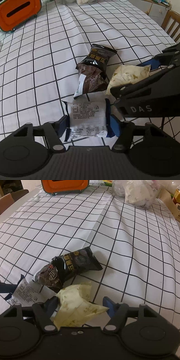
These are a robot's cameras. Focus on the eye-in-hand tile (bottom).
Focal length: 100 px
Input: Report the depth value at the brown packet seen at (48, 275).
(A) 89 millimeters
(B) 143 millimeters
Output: (B) 143 millimeters
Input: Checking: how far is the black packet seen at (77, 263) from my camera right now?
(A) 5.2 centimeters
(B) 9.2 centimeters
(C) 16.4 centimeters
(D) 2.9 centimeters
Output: (C) 16.4 centimeters
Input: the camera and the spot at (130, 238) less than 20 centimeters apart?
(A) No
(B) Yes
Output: (A) No
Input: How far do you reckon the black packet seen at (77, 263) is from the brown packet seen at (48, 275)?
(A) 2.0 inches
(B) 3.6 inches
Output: (A) 2.0 inches
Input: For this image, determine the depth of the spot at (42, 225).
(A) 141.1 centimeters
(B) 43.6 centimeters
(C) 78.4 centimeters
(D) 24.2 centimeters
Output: (D) 24.2 centimeters
